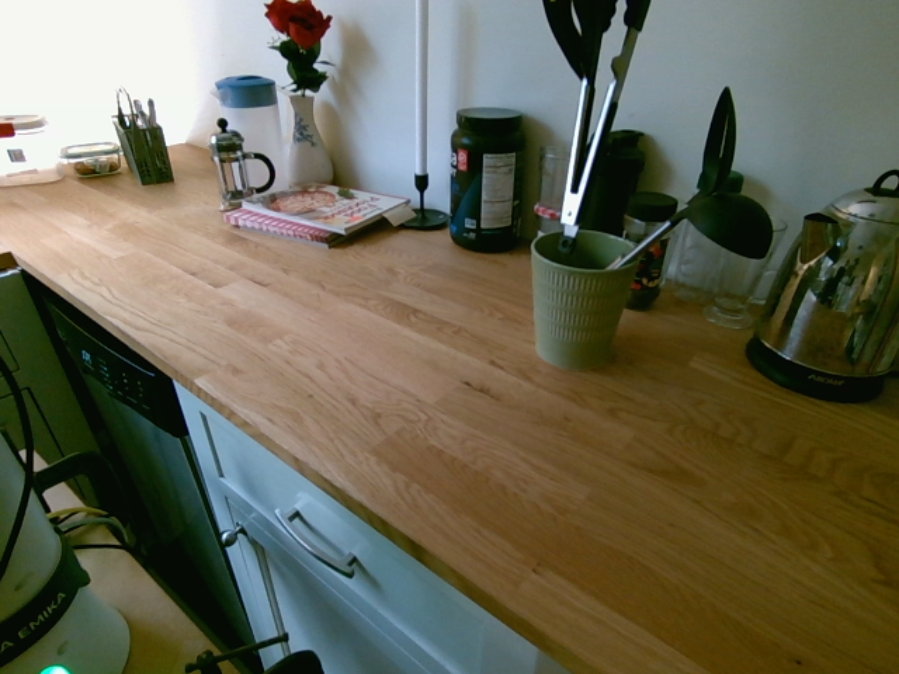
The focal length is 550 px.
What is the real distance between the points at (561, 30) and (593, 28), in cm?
3.0
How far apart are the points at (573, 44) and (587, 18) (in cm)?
3.0
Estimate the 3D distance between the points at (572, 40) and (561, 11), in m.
0.029
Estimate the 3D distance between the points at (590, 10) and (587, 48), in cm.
3.8
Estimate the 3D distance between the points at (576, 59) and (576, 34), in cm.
2.7
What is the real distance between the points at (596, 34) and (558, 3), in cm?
5.0
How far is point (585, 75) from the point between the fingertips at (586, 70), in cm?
1.2
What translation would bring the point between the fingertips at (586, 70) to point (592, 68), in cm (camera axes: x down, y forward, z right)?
0.3, -1.2, 0.3
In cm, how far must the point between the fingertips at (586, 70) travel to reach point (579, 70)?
1.3
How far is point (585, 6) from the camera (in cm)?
49.9
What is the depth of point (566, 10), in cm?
51.1
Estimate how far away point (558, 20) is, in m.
0.523
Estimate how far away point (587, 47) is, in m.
0.532
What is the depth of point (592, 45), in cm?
53.3
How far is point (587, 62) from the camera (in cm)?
54.6
